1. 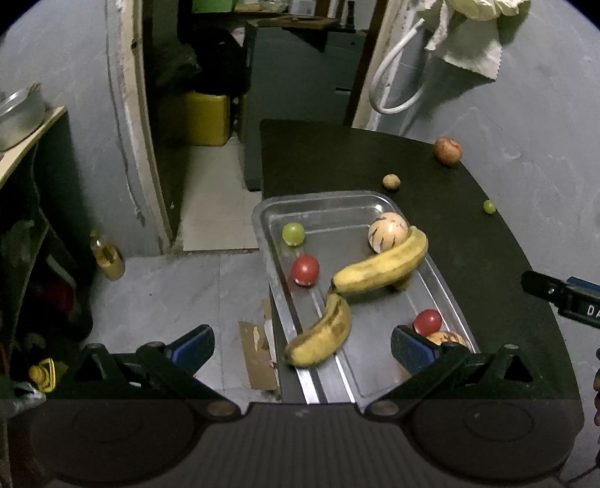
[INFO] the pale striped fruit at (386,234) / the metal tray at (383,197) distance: 0.104 metres
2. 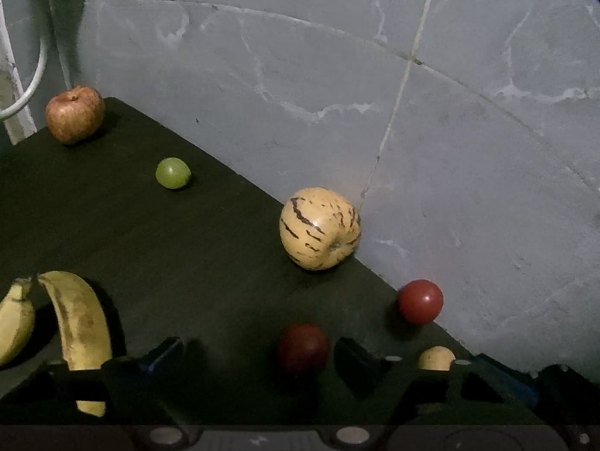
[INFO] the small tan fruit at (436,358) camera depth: 0.163 metres
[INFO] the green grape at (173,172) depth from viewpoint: 0.242 metres
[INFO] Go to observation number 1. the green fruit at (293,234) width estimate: 0.028 metres
